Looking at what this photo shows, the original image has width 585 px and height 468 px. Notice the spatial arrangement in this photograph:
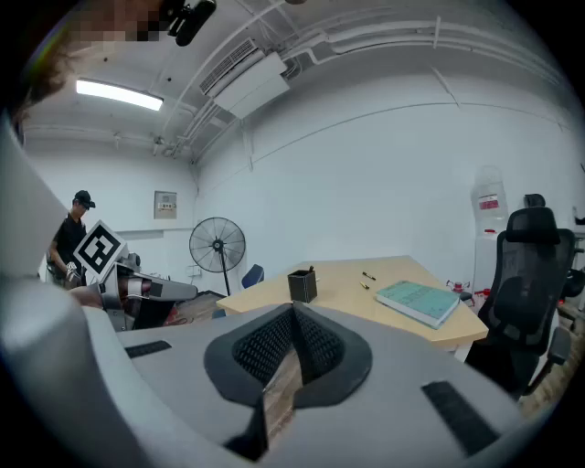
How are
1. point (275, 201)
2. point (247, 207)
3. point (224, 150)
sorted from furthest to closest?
point (224, 150), point (247, 207), point (275, 201)

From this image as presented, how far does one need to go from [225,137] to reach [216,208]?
1342 millimetres

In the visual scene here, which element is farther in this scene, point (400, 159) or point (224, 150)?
point (224, 150)

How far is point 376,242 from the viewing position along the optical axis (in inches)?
41.94

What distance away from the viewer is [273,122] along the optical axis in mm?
1538

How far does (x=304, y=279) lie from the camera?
514 millimetres

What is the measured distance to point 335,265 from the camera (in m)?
1.06

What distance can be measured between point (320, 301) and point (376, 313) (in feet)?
0.73

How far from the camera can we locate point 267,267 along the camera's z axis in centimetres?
168.6

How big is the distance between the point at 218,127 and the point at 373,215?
2.84 meters

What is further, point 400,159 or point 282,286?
point 400,159

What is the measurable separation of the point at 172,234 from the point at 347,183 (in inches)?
119.79

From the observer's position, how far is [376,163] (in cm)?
101.3

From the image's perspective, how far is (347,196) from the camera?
3.823 ft

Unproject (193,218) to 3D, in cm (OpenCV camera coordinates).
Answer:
(-211.8, -31.7, 254.3)

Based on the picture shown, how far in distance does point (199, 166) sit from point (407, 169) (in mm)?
3634

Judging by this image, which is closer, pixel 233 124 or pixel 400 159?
pixel 400 159

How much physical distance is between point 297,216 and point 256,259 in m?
0.82

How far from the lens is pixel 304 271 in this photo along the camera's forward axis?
1.955ft

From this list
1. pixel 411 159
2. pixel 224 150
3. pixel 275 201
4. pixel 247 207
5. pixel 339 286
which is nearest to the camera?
pixel 339 286

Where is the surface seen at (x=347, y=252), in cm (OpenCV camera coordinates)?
(48.9, 17.0, 119.2)

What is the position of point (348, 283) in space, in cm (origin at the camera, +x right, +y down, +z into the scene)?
(28.0, 25.4, 65.3)

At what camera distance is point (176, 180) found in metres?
2.27
